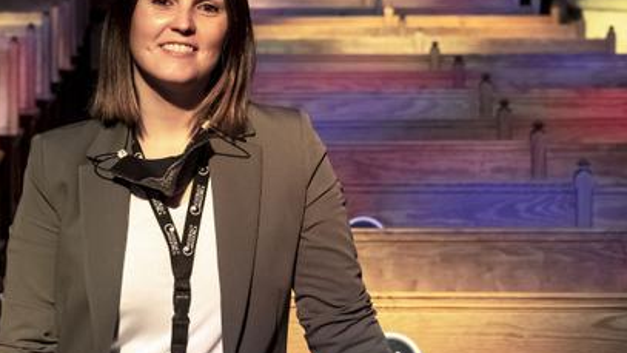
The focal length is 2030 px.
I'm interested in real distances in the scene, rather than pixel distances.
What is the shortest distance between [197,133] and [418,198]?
127 inches

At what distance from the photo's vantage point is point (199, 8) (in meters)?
2.76

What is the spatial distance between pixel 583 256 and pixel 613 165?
1.58 metres

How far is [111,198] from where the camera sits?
2726 millimetres

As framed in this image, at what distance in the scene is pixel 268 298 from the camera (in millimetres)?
2745

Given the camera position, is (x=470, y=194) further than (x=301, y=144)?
Yes

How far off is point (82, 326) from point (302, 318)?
0.32 m

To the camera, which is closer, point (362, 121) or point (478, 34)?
point (362, 121)

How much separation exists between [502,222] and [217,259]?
338 cm

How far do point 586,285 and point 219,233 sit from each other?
2.75 m

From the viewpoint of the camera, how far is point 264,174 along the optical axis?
2.78 metres

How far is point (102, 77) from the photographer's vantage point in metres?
2.85

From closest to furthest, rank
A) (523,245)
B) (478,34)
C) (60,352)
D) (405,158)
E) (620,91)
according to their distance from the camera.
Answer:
(60,352)
(523,245)
(405,158)
(620,91)
(478,34)

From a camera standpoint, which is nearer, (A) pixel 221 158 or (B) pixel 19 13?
(A) pixel 221 158

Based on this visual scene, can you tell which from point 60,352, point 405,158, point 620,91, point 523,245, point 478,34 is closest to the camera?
point 60,352

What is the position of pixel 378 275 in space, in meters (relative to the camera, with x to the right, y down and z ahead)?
(0.16, 0.25, 5.17)

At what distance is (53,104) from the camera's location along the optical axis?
11.8 metres

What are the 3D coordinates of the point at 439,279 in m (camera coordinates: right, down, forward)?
(0.32, 0.26, 5.21)

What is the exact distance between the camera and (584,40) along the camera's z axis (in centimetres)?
1040

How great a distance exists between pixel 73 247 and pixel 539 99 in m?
5.47

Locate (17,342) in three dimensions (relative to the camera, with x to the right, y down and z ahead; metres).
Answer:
(-0.40, 0.23, 2.73)

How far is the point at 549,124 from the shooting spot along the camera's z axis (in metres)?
7.49

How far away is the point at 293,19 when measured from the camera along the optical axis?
11411mm
